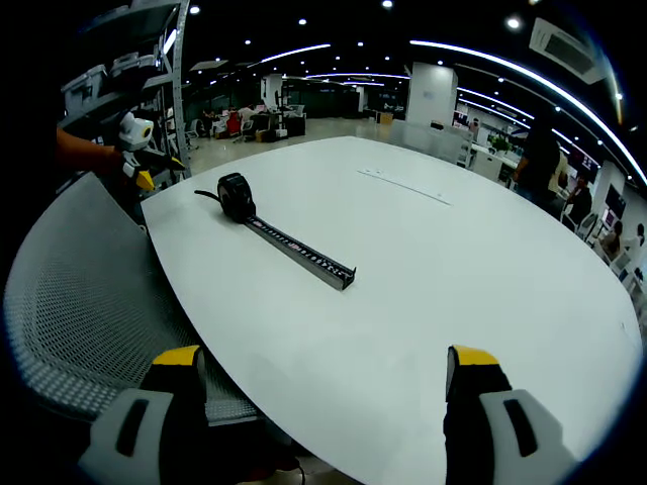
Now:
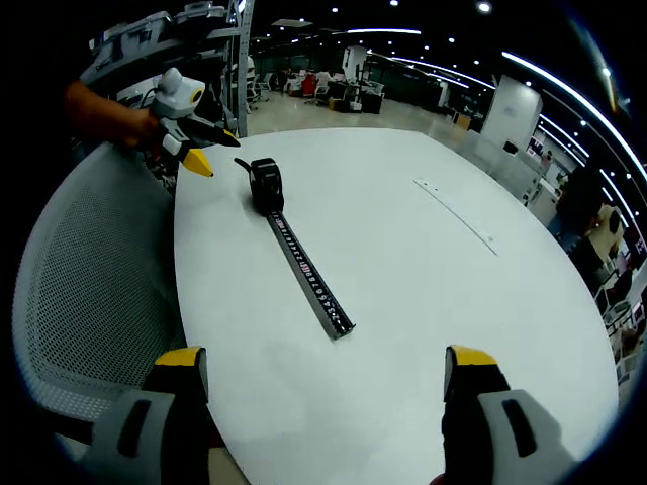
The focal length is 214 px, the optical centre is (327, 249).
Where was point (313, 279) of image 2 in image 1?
[305, 251]
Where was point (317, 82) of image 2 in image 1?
[241, 118]
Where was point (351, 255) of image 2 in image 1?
[327, 230]
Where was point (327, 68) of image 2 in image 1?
[247, 103]
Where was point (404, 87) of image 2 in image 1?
[323, 102]
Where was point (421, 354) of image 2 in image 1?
[419, 282]
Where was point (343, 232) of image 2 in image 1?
[313, 217]
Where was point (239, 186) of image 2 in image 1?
[209, 208]
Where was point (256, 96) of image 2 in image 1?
[186, 146]
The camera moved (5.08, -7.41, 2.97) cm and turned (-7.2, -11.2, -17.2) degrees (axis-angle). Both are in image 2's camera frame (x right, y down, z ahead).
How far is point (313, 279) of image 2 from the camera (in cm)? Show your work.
Same point in image 1: (305, 251)
Lens distortion: small
Without the rotation = (305, 251) rotated by (7.2, 11.2, 17.2) degrees = (351, 224)
Shift in y = 224 - 279 = -55 px
Pixels from centre = 224 - 249 = -25 px
Depth = (focal length * move down - pixels from centre * move ahead) / shift = (214 * (-7.41) - (-25) * 2.97) / (-55) = (-1585.74 - (-74.25)) / (-55) = -1511.49 / (-55) = 27.5 cm
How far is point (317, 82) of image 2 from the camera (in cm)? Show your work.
Same point in image 1: (241, 118)
Lens distortion: too large to triangulate
Depth by eye: about 403.3 cm
